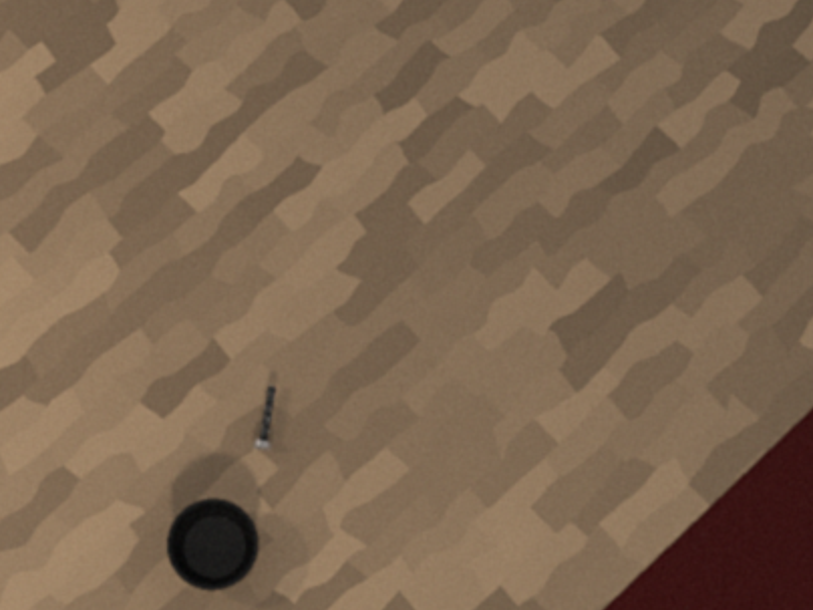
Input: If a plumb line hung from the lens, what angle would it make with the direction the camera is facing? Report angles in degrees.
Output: approx. 17°
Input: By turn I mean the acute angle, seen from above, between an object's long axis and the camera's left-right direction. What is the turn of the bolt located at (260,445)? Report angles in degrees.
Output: approx. 82°
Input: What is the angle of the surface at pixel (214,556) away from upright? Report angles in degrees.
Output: approx. 90°
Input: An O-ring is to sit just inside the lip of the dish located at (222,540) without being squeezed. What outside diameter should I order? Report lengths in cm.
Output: approx. 5 cm
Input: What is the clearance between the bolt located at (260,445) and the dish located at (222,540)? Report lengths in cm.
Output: approx. 4 cm
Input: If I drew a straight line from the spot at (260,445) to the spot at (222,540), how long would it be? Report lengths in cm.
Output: approx. 6 cm
